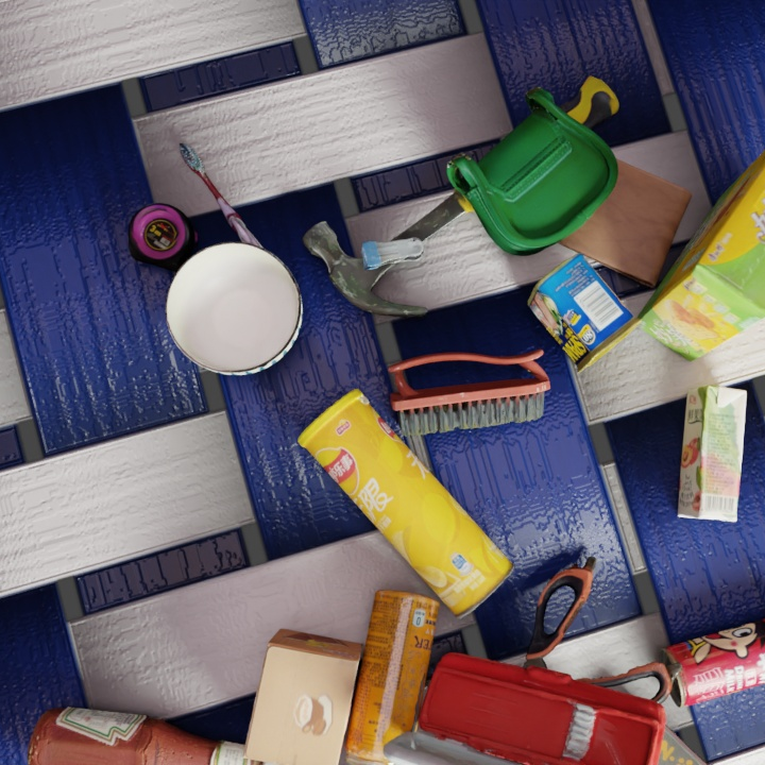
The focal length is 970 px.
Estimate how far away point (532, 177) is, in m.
0.838
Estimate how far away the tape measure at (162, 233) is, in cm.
88.8
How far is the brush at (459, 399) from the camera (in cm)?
88.2
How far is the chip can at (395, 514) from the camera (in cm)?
86.3
